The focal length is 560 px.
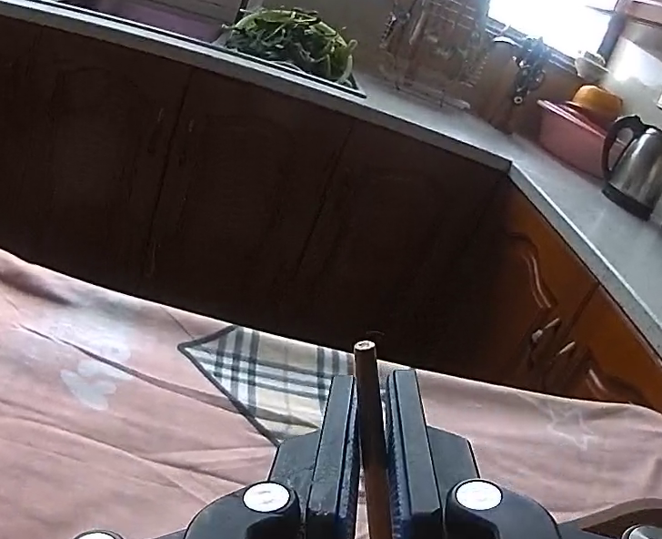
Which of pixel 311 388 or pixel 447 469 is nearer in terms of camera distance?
pixel 447 469

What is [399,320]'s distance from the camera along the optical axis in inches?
55.06

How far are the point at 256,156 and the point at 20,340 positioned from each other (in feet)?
2.89

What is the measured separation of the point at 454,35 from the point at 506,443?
1265 mm

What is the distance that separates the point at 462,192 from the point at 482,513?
3.922ft

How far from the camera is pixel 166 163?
116.5 cm

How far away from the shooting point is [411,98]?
4.629ft

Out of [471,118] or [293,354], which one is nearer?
[293,354]

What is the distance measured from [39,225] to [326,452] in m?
1.33

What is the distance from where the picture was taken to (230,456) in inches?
12.99

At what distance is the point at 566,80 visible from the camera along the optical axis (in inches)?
63.92

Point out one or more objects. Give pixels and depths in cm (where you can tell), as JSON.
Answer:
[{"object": "brown wooden chopstick", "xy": [366, 369], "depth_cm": 11.2}, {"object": "sink", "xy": [139, 5]}, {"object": "kettle", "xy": [644, 159], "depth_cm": 122.7}, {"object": "grey counter", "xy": [576, 196]}]

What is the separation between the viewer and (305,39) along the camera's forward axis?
1.27 meters

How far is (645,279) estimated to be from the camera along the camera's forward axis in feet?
2.63

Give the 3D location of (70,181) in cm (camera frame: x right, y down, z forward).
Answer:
(-59.3, -19.3, 116.7)

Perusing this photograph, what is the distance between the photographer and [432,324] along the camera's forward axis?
4.467 feet

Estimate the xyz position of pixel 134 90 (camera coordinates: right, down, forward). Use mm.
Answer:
(-412, -365, 1074)
